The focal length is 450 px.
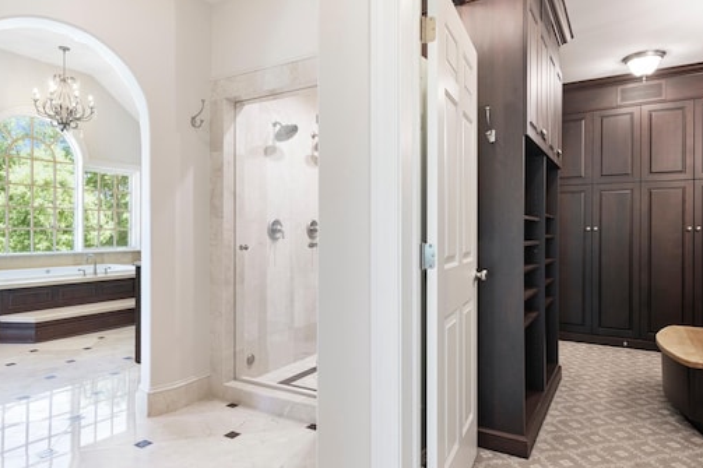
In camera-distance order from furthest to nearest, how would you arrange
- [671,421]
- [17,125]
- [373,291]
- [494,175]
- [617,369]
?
[17,125], [617,369], [671,421], [494,175], [373,291]

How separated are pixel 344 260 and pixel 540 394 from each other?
216 cm

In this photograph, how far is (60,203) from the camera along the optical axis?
6.33 metres

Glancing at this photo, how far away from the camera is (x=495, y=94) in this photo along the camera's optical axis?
2.51 meters

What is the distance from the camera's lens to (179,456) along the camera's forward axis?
2.38 meters

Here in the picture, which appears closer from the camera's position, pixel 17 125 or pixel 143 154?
pixel 143 154

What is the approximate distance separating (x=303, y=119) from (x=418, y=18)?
8.66ft

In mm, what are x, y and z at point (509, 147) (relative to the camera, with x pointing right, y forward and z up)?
(866, 2462, 478)

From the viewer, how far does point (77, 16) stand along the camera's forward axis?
2624 mm

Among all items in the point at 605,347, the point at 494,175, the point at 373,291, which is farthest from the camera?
the point at 605,347

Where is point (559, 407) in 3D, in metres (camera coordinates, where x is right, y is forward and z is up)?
(1.46, 3.18, -1.22)

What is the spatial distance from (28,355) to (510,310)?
4.48 m

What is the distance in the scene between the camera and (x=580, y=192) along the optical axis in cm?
500

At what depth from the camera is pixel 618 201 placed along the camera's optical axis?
4.83 m

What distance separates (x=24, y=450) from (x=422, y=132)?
2.69 m

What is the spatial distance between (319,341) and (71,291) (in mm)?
5060

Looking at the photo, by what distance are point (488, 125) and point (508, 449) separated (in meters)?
1.80

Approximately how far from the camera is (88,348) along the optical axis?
459 cm

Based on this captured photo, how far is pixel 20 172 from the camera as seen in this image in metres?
5.84

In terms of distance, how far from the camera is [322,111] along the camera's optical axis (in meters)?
1.72

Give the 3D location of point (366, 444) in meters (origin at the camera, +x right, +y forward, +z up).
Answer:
(0.05, 1.60, -0.75)

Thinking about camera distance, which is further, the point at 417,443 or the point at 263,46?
the point at 263,46

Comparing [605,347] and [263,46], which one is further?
[605,347]
